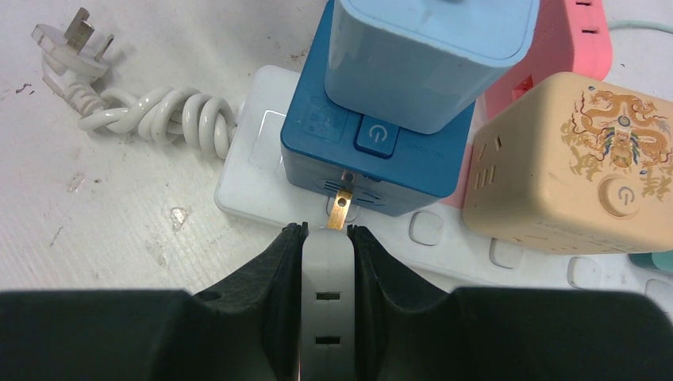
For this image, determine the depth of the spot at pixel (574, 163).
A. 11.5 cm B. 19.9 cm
A
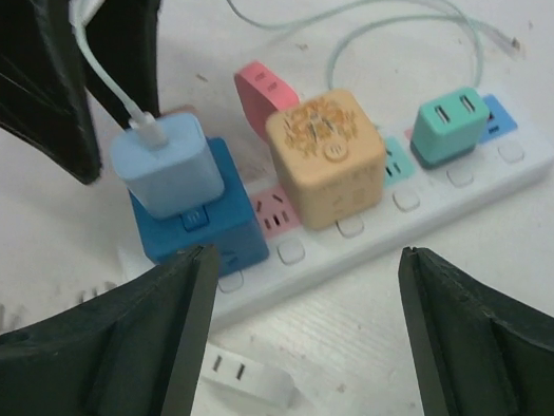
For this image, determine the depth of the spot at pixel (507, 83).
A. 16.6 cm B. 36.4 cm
B
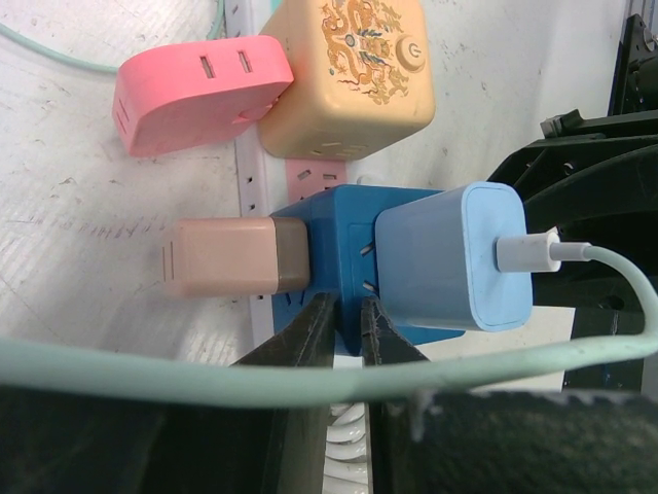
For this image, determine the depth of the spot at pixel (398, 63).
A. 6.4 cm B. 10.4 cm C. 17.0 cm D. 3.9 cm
C
